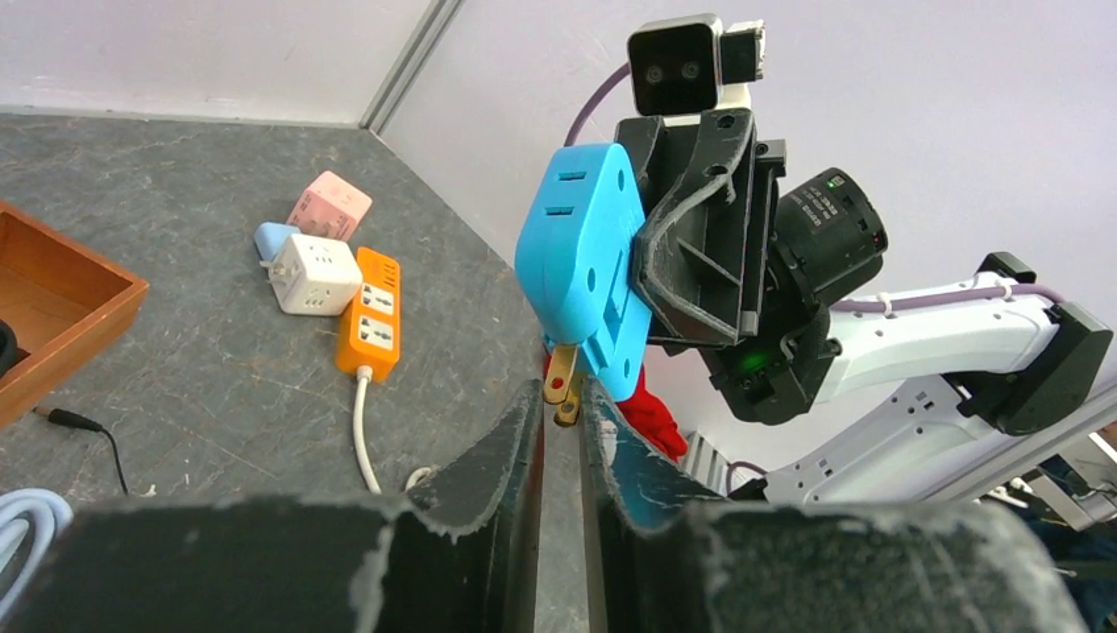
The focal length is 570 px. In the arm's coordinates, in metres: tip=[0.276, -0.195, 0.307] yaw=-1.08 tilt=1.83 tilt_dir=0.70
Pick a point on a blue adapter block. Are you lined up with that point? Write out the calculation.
Blue adapter block: pixel (584, 223)
Spot straight below the gripper: (560, 389)
Error right in the picture ≈ -0.021 m (measured in the arm's xy plane; from this camera angle, the point appears right of the landing spot)
Error up in the picture ≈ 0.009 m
Picture right, in the arm's axes = (cos(yaw), sin(yaw)) = (cos(-1.08), sin(-1.08)) = (0.471, -0.882)
Picture up, in the arm's axes = (-sin(yaw), cos(yaw)) = (0.882, 0.471)
Move = error right · picture right + error up · picture up = -0.021 · (0.471, -0.882) + 0.009 · (0.882, 0.471) = (-0.002, 0.023) m
New position = tip + move = (0.276, -0.195) + (-0.002, 0.023) = (0.274, -0.172) m
Length of the move = √((-0.002)² + 0.023²) = 0.023 m
Lined up (within 0.02 m)? 0.023 ≥ 0.02, so no
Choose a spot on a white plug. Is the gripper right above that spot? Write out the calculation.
White plug: pixel (315, 277)
Spot straight below the gripper: (560, 389)
Error right in the picture ≈ -0.096 m
Error up in the picture ≈ 0.328 m
Picture right, in the arm's axes = (cos(yaw), sin(yaw)) = (cos(-1.08), sin(-1.08)) = (0.471, -0.882)
Picture up, in the arm's axes = (-sin(yaw), cos(yaw)) = (0.882, 0.471)
Move = error right · picture right + error up · picture up = -0.096 · (0.471, -0.882) + 0.328 · (0.882, 0.471) = (0.244, 0.239) m
New position = tip + move = (0.276, -0.195) + (0.244, 0.239) = (0.520, 0.044) m
Length of the move = √(0.244² + 0.239²) = 0.342 m
Lined up (within 0.02 m)? 0.342 ≥ 0.02, so no
